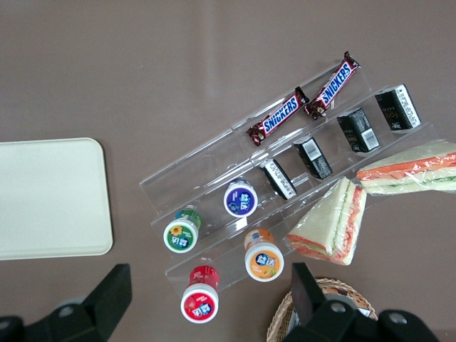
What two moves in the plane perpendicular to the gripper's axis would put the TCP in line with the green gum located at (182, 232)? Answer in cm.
7.3 centimeters to the left; 8.5 centimeters down.
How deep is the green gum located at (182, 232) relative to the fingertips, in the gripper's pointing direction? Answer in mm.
288 millimeters.
